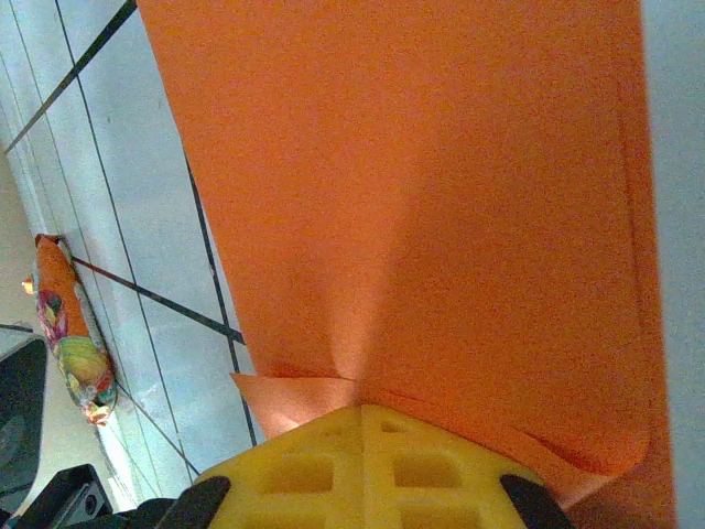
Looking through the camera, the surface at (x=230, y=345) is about 14.2 cm away.
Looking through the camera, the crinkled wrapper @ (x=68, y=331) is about 31.6 cm away.
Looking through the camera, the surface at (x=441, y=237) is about 6.6 cm away.
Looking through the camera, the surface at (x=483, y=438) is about 7.1 cm away.
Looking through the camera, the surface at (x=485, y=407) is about 6.9 cm away.
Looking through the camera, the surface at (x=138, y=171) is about 16.2 cm away.
